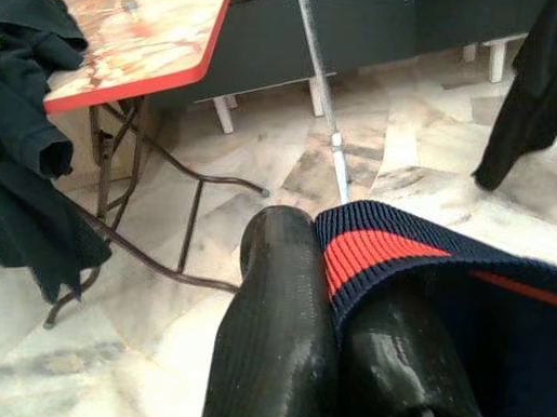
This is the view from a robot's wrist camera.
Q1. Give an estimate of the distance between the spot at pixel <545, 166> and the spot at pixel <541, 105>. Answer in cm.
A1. 38.3 centimetres

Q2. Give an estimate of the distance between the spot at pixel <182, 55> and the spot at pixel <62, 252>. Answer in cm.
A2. 37.5 centimetres

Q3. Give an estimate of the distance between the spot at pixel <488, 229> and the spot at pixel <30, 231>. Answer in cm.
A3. 102.3 centimetres

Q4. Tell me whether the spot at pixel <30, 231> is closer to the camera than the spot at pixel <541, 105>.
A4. Yes

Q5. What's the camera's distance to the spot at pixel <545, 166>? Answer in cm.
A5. 124.8 centimetres

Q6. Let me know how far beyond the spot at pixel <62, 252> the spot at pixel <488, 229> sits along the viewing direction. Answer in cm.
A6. 41.0 centimetres

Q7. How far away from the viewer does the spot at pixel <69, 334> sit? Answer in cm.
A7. 113.3 centimetres

